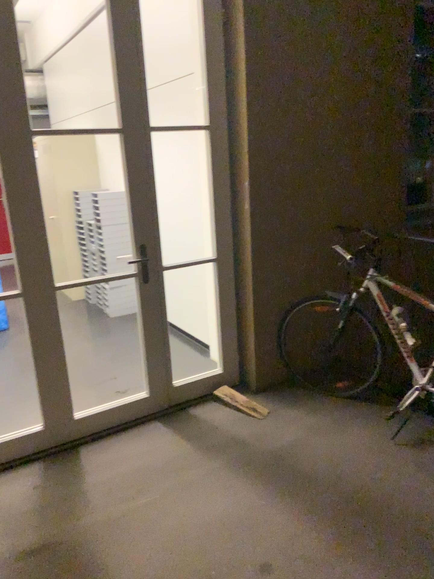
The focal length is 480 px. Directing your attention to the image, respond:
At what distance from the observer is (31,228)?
242 centimetres

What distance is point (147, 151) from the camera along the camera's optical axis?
8.67 feet

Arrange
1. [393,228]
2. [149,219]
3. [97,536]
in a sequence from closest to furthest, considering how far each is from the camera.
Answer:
[97,536], [149,219], [393,228]

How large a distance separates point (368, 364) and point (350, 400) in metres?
0.53

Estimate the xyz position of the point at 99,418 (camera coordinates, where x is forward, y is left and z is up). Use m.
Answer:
(2.80, 0.68, -0.79)

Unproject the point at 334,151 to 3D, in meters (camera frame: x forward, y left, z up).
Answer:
(3.16, -0.78, 0.86)

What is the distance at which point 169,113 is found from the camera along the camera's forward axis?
12.8ft

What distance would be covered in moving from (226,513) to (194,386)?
3.54 ft

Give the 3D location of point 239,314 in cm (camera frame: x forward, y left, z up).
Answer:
(312, -15, -20)

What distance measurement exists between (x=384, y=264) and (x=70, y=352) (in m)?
2.44

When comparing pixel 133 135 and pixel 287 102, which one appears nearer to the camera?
pixel 133 135

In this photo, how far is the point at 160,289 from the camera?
2869 mm

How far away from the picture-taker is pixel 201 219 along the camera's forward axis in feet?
12.0

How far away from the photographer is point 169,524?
2.09m

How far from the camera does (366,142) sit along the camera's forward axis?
3273mm

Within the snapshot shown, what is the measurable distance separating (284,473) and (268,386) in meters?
0.89

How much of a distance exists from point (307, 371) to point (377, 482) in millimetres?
1119

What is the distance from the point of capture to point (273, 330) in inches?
126

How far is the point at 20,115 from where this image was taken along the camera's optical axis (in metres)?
2.34

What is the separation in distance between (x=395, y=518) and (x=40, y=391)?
1855 mm

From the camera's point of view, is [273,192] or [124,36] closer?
[124,36]

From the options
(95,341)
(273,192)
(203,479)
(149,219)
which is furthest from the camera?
(95,341)

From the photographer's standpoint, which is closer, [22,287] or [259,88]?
[22,287]
